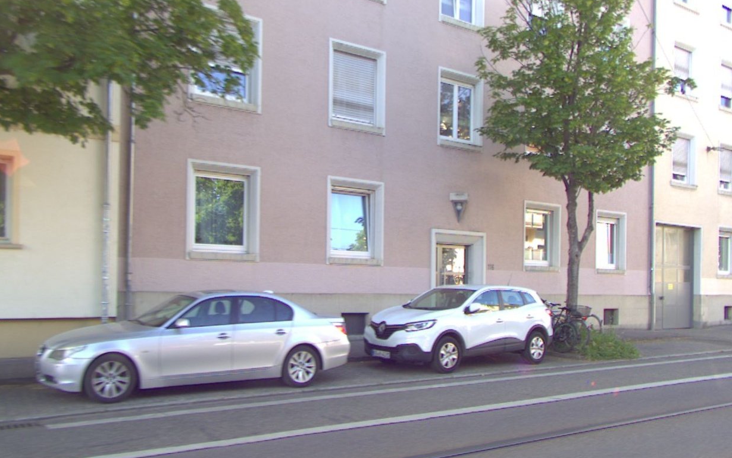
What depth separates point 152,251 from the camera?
11.4 metres

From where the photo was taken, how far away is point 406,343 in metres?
10.5

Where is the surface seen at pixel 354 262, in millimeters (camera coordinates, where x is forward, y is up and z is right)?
(14299, -807, -297)

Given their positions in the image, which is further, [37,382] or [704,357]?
[704,357]

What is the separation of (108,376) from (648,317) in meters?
19.3

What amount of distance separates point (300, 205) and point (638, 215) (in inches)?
531

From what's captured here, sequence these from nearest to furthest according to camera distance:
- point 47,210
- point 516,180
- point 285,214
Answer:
point 47,210 < point 285,214 < point 516,180

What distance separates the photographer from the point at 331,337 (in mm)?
9383

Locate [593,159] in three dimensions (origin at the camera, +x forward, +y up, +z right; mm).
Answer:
(13810, 1473, 5066)

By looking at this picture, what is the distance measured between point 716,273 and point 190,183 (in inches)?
846

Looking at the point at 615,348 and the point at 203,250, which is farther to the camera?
the point at 615,348

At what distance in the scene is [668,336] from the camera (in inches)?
677

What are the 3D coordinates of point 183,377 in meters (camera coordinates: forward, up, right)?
(8.44, -2.12, -2.74)

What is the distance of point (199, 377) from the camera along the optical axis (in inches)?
346

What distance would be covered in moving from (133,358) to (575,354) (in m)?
9.45

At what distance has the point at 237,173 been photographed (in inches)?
508

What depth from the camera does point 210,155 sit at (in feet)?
40.3

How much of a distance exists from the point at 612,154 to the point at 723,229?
14.0 meters

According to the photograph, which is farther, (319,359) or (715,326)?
(715,326)

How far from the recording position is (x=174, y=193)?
11.8 metres

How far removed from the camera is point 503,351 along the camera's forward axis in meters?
13.2

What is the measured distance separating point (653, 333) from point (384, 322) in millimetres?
10871

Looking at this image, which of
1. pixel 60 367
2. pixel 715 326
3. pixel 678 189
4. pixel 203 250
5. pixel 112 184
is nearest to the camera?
pixel 60 367
